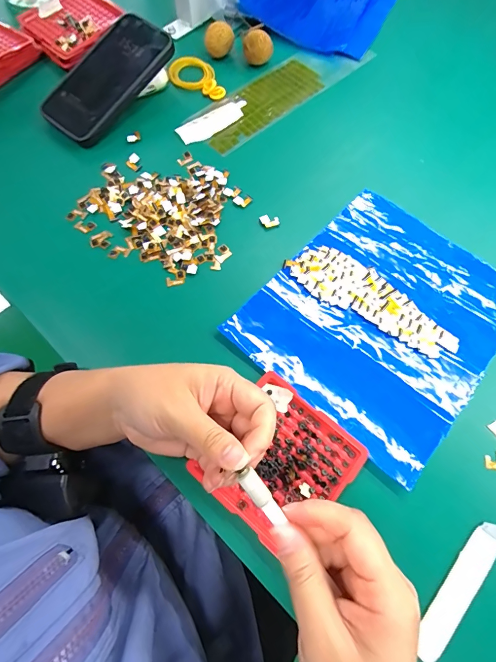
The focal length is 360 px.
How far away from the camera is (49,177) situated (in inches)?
15.20

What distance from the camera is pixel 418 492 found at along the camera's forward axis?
0.893 feet

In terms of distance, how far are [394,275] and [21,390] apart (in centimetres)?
33.0

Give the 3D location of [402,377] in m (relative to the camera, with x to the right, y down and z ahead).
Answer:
(0.132, 0.039, 0.307)

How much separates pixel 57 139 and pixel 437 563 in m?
0.530

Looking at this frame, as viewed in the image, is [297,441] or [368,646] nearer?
[368,646]

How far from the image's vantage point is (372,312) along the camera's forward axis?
1.067 feet

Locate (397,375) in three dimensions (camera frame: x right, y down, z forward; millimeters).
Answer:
(128, 38, 307)

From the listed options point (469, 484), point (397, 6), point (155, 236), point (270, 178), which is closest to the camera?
point (469, 484)

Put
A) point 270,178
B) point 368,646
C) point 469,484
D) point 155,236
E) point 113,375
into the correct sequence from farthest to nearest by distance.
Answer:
point 270,178 → point 155,236 → point 469,484 → point 113,375 → point 368,646

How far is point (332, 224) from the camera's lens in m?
0.369

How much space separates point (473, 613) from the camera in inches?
9.42

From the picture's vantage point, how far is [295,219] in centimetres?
36.9

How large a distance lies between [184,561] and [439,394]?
25.9 centimetres

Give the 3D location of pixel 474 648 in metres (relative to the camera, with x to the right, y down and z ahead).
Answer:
(0.148, 0.207, 0.234)

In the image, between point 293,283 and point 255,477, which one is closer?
point 255,477

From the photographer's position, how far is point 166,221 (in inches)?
14.18

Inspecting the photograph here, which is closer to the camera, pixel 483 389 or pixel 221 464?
pixel 221 464

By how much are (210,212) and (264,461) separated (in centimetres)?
24.3

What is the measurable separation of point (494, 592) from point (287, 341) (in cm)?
22.6

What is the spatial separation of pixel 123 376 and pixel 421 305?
265 mm

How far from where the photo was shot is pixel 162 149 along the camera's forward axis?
40.3cm

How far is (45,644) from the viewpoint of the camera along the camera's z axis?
17.6 cm
